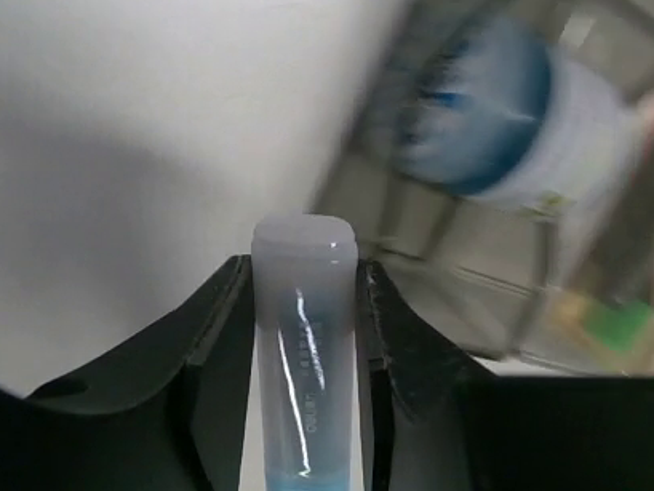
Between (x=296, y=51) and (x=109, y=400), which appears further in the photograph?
(x=296, y=51)

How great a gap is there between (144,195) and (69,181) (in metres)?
0.027

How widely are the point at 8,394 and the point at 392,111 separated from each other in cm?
19.7

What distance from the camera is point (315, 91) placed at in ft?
0.807

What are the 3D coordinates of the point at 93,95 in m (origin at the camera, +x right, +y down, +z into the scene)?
(-0.082, -0.053, 0.216)

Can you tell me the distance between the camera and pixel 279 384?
6.14 inches

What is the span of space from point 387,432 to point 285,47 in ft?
0.629

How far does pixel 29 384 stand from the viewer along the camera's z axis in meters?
0.256

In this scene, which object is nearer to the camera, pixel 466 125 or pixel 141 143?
pixel 466 125

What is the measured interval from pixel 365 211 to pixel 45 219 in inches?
5.10

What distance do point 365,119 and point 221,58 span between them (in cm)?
6.4

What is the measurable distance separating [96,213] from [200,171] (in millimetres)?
42

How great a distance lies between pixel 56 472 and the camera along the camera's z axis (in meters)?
0.052

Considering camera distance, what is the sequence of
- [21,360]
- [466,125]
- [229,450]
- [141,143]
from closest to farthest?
[229,450] < [466,125] < [141,143] < [21,360]

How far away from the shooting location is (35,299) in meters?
0.241

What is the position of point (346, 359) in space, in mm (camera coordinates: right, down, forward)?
(5, 27, 155)

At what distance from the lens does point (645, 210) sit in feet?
1.036

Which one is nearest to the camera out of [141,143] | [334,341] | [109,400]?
[109,400]

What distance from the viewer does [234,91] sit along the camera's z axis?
0.234 m

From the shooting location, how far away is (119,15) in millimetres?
208

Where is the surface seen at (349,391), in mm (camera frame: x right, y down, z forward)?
(6, 37, 162)

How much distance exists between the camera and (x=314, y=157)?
25.8cm

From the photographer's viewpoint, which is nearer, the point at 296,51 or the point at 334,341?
the point at 334,341
